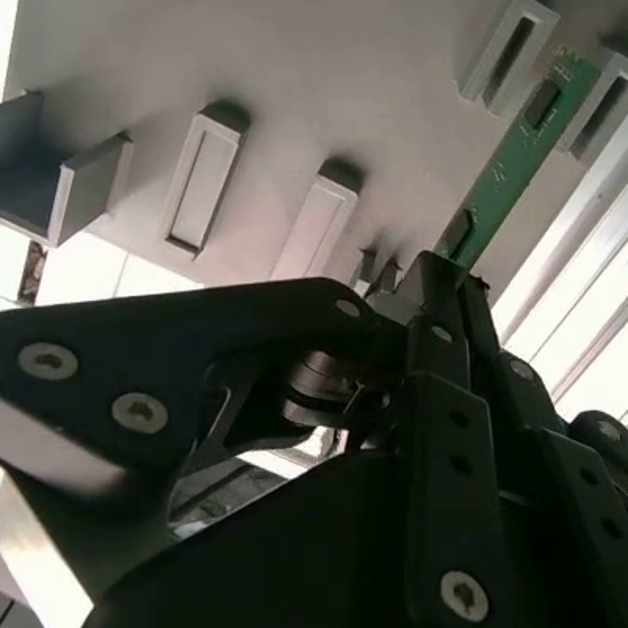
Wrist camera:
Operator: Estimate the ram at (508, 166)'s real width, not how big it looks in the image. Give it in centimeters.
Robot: 1.2 centimeters.
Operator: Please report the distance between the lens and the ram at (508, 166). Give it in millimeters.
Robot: 162 millimeters.
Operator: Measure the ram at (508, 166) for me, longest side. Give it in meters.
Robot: 0.060 meters.
